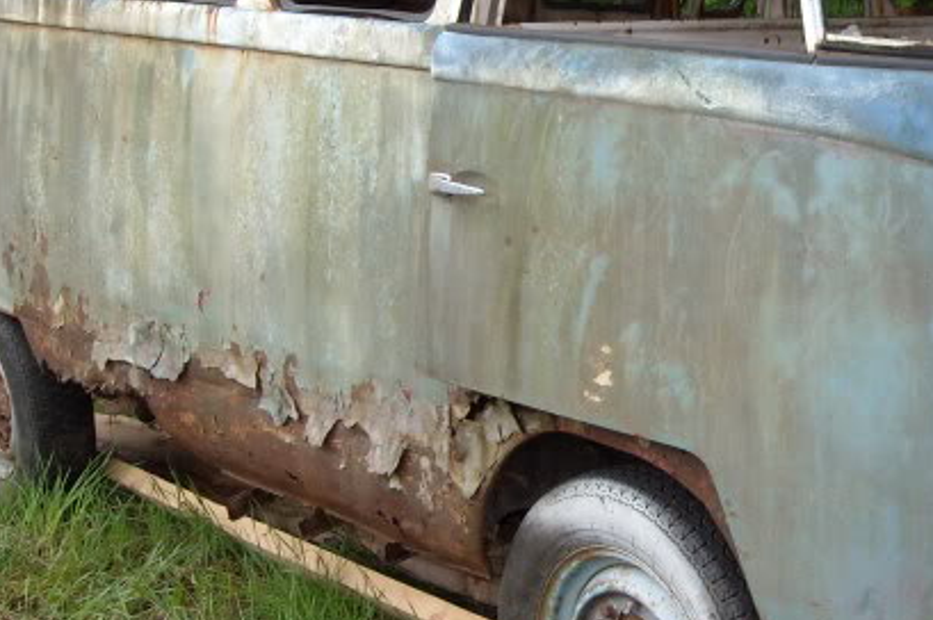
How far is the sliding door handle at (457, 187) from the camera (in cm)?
299.8
